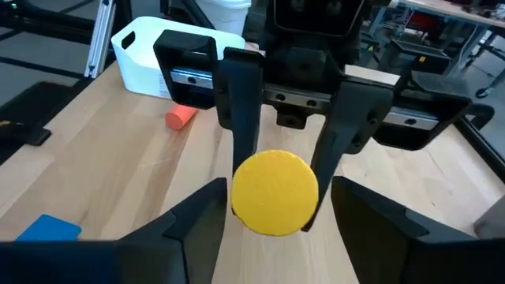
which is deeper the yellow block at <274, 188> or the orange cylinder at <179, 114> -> The orange cylinder.
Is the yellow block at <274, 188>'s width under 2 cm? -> No.
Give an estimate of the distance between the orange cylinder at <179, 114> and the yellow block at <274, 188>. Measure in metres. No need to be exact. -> ~0.30 m.
